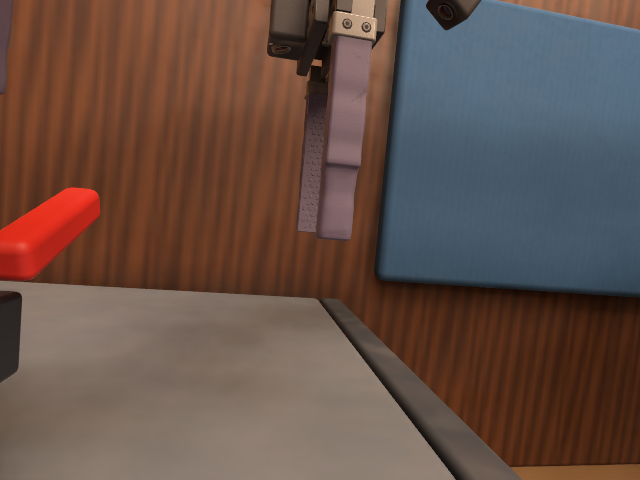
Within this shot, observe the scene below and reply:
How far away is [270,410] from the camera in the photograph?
226mm

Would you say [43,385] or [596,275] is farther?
[596,275]

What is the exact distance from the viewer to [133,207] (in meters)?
0.53

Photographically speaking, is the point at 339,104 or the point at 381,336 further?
the point at 381,336

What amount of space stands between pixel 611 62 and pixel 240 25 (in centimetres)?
55.6

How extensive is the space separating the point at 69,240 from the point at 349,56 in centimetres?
15.7

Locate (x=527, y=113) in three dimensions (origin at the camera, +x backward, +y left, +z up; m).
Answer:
(-0.587, -0.307, 0.187)

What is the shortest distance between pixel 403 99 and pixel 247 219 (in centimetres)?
27.4

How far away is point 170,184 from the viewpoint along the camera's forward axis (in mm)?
532

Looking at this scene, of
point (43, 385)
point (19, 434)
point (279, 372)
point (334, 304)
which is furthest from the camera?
point (334, 304)

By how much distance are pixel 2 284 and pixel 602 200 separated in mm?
836

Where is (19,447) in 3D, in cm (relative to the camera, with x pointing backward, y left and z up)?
(-17.3, 13.1, -9.0)

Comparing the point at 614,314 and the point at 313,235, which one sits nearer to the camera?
the point at 313,235

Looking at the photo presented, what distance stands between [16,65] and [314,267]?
0.46 meters

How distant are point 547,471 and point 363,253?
55.1cm

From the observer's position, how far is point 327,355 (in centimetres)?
32.6

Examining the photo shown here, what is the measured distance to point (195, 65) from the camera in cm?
52.7

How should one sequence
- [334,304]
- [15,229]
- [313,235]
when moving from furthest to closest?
[313,235]
[334,304]
[15,229]

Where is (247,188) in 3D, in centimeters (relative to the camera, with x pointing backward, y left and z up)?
(-54.9, 10.0, 7.1)

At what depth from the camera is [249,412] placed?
22.1 cm

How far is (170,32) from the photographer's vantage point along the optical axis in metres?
0.52

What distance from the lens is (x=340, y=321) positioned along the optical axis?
1.456 ft

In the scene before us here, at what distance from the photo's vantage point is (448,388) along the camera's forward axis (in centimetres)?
62.2
